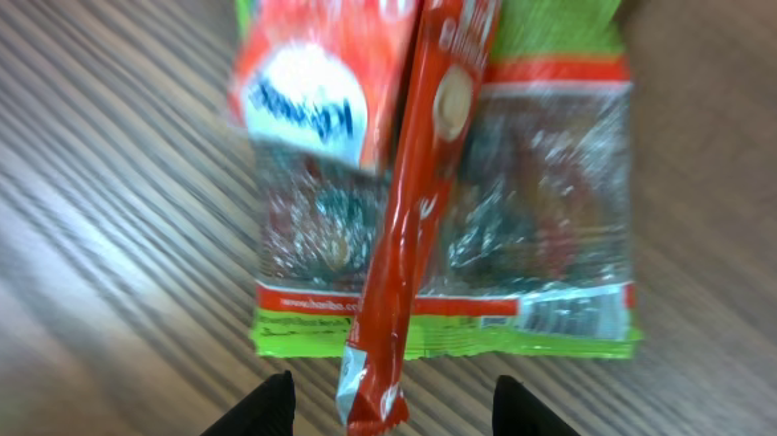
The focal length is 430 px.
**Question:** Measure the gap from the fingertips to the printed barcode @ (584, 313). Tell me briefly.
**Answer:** The straight-line distance between the gripper tips and the printed barcode @ (584, 313) is 0.080 metres.

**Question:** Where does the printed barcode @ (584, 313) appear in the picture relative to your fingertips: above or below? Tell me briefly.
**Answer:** In the picture, the printed barcode @ (584, 313) is above the fingertips.

